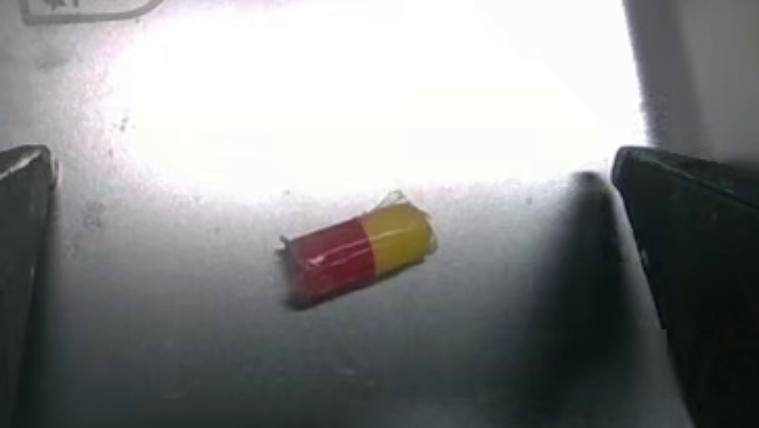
1. Please tell me how long the red-yellow capsule located at 359,246 is. Round it.
0.02 meters
